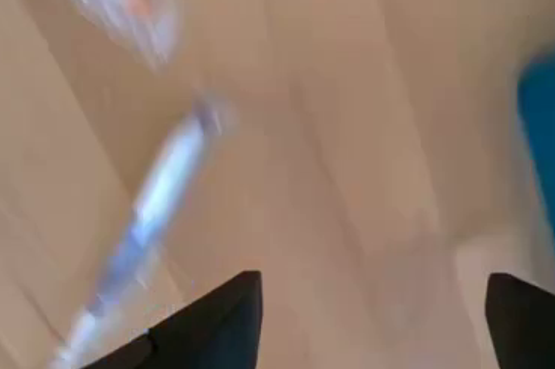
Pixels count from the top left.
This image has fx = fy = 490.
Would the toothbrush at (148, 214) sit on the right once the photo is rotated through 180 degrees?
Answer:
yes
Of left or right, which half of the picture contains the toothbrush at (148, 214)?
Answer:
left
